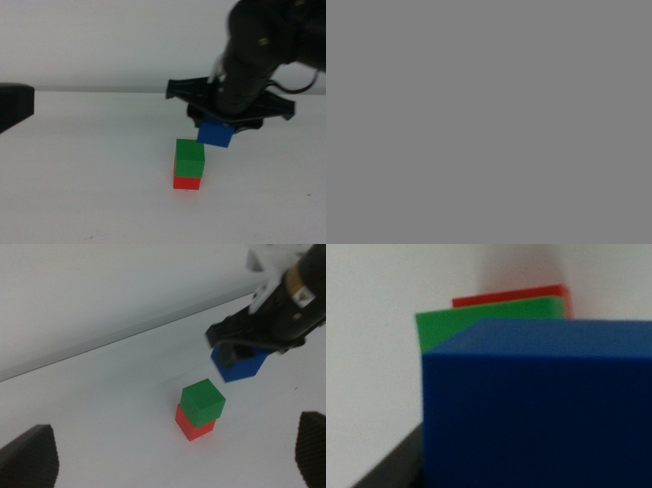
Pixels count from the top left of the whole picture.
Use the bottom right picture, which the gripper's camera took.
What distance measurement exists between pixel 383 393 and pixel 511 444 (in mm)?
200

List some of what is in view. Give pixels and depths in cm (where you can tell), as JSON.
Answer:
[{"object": "green cube", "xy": [443, 329]}, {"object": "blue cube", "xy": [578, 433], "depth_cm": 10.1}]

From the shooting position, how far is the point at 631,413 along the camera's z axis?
0.328 ft

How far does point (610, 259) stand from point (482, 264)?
2.54 inches

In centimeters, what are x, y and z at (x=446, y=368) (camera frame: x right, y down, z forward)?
(-0.7, 0.0, 10.1)

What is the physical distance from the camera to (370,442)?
29.5 centimetres

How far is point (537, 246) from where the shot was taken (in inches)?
11.09

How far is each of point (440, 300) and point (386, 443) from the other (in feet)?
0.25

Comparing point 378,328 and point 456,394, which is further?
point 378,328

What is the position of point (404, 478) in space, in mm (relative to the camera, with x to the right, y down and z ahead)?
(-14, 19, 98)

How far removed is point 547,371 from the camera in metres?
0.10

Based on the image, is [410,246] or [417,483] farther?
[410,246]

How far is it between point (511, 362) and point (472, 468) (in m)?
0.02

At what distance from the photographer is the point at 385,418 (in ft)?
0.96

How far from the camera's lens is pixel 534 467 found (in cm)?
10.3

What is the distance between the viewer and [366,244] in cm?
29.3

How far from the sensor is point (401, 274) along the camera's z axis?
0.955 feet
